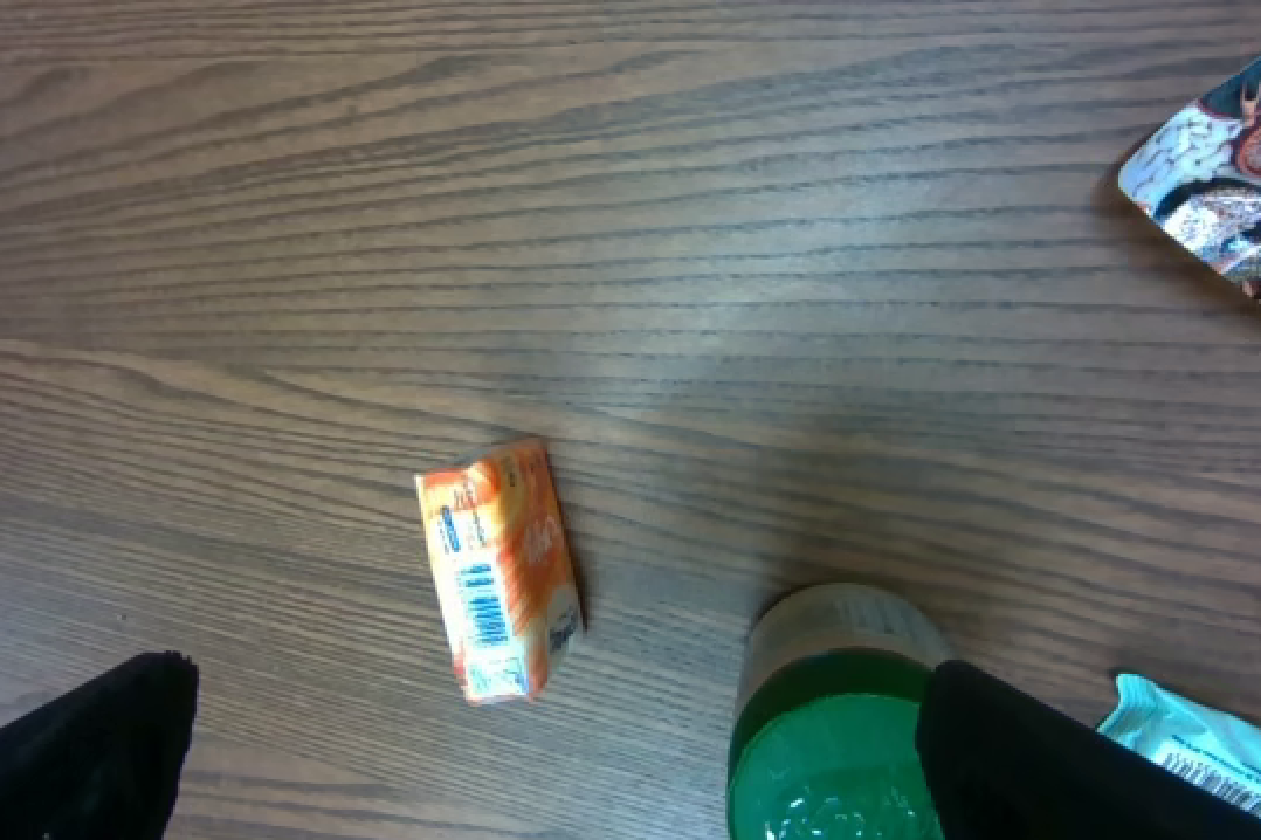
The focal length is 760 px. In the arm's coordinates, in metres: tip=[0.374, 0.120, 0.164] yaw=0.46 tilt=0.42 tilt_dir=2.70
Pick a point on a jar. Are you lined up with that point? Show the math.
Jar: pixel (845, 726)
Going straight down, the gripper lands at: (694, 472)
Error right in the picture ≈ 0.043 m
Error up in the picture ≈ -0.039 m
Picture right, in the arm's axes = (cos(yaw), sin(yaw)) = (cos(0.46), sin(0.46)) = (0.896, 0.444)
Picture up, in the arm's axes = (-sin(yaw), cos(yaw)) = (-0.444, 0.896)
Move = error right × picture right + error up × picture up = 0.043 × (0.896, 0.444) + (-0.039) × (-0.444, 0.896) = (0.056, -0.016) m
Goal = tip + move = (0.374, 0.120) + (0.056, -0.016) = (0.430, 0.104) m
Length of the move = √(0.056² + (-0.016)²) = 0.058 m
Lined up (within 0.02 m)? 0.058 ≥ 0.02, so no
